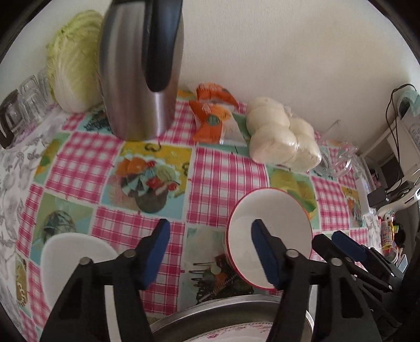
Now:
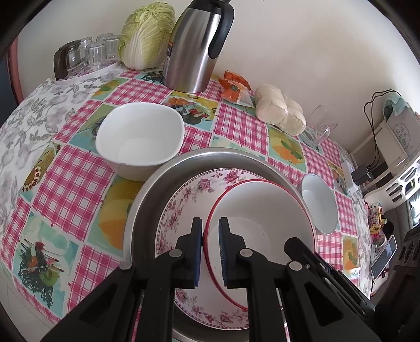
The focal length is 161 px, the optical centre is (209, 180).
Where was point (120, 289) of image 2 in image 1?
on the gripper
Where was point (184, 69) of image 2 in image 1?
[128, 110]
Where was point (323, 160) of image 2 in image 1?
[337, 192]
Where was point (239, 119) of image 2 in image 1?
[225, 175]
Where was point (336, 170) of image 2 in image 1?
[351, 196]
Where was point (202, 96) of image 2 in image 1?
[167, 142]
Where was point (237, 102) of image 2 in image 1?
[221, 142]
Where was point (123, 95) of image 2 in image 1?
[62, 171]
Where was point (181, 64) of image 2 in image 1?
[121, 104]
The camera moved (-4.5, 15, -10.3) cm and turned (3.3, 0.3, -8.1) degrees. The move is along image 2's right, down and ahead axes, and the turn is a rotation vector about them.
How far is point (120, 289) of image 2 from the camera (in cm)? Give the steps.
Match in image 1: it moves with the camera, so can't triangulate
Depth: about 5.0 cm
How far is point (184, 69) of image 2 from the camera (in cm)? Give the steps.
Match in image 1: (128, 110)
Lens distortion: too large to triangulate
Depth: about 30.0 cm
